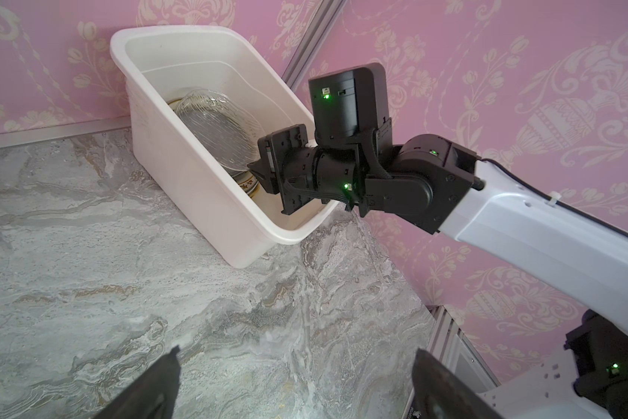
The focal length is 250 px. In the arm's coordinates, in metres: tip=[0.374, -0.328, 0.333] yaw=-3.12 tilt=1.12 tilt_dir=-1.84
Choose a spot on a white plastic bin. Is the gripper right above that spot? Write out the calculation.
White plastic bin: at (170, 60)
Where the gripper would land: (168, 388)
Gap right in the image ~ -0.114 m
Gap up in the image ~ 0.388 m
Image right, in the arm's axes = (cos(yaw), sin(yaw)) = (cos(-3.12), sin(-3.12)) = (-1.000, -0.022)
Image up, in the arm's axes = (-sin(yaw), cos(yaw)) = (0.022, -1.000)
Move = gap right * image right + gap up * image up = -0.114 * (-1.000, -0.022) + 0.388 * (0.022, -1.000) = (0.123, -0.385) m
Goal = tip + move = (0.374, -0.328) + (0.123, -0.385) = (0.497, -0.713) m
Length of the move = sqrt(0.123**2 + (-0.385)**2) = 0.404 m
Lined up (within 0.02 m)? 0.404 >= 0.02, so no
